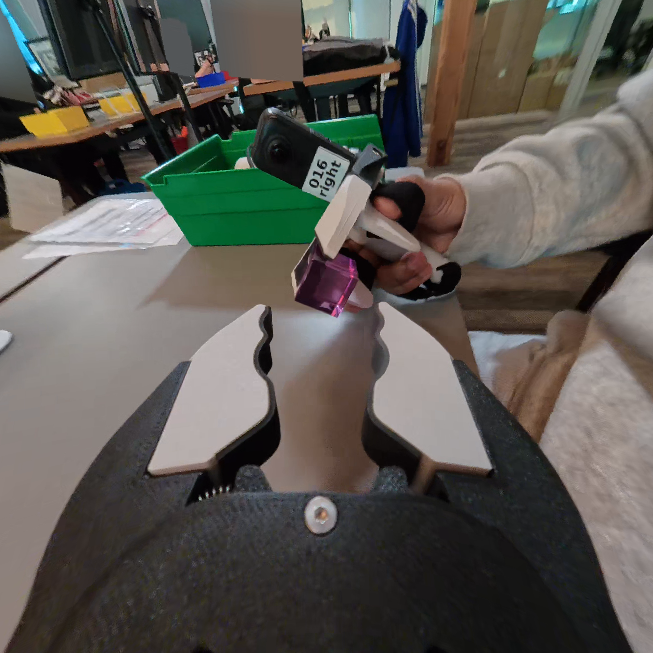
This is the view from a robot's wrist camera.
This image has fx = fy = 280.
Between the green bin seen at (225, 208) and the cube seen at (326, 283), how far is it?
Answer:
approximately 11.4 inches
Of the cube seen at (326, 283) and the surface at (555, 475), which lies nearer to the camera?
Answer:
the surface at (555, 475)
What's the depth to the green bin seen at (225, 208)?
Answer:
approximately 14.0 inches
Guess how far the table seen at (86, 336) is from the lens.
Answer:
approximately 11.8 inches
